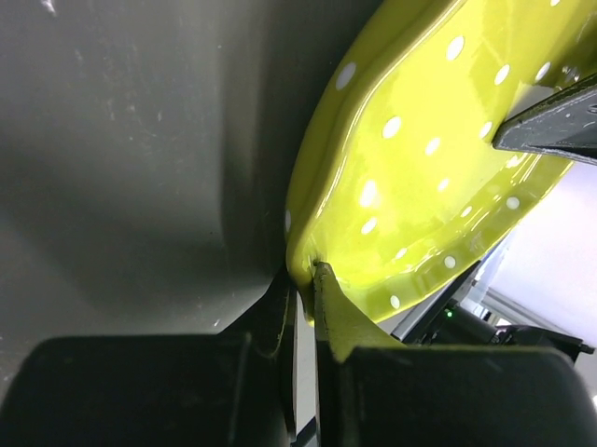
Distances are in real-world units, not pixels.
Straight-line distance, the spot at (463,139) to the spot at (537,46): 45 mm.
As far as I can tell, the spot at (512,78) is 154 mm from the camera.
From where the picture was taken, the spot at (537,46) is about 148 mm away.
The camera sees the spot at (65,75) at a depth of 60 mm.
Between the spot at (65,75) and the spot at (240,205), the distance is 55 mm.
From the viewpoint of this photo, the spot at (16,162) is 61 mm away.
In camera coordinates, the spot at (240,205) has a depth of 107 mm.
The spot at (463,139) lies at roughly 161 mm from the camera.
